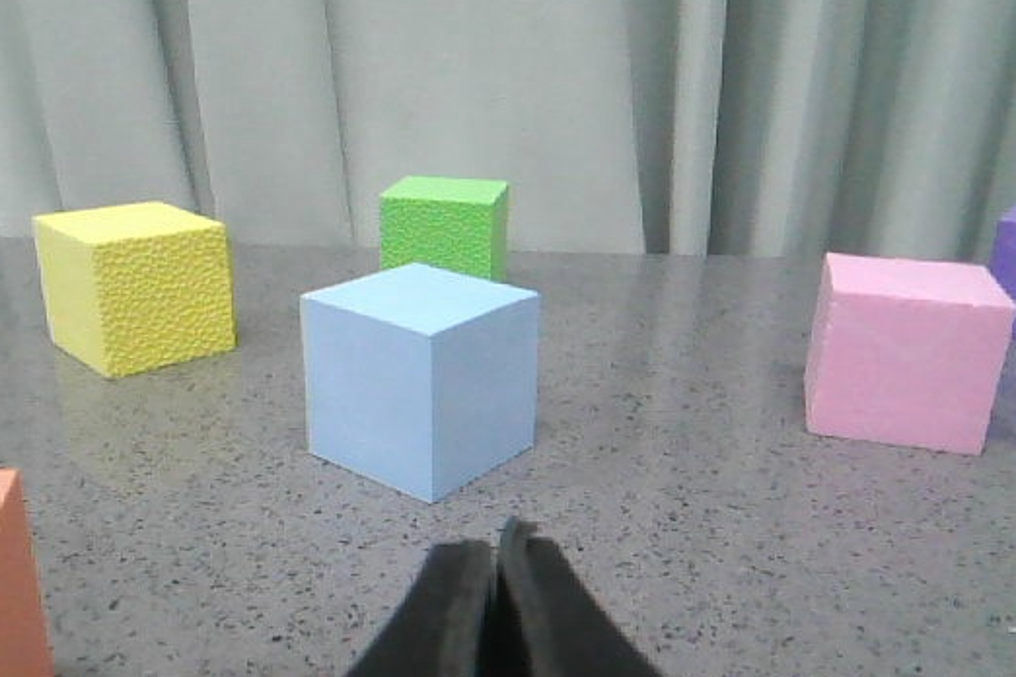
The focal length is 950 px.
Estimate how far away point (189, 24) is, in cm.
59.4
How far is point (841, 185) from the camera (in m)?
0.68
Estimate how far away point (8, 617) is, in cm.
19.1
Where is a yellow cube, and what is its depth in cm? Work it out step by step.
Position in the image: (133, 273)
Opposite edges: (45, 300), (230, 277)
Size in pixels = √((230 - 45)² + (300 - 277)²) = 186 px
Actual size ≈ 8.3 cm
Distance from the camera = focal length · actual size / size in pixels = 950 · 8.3 / 186 = 42.4 cm
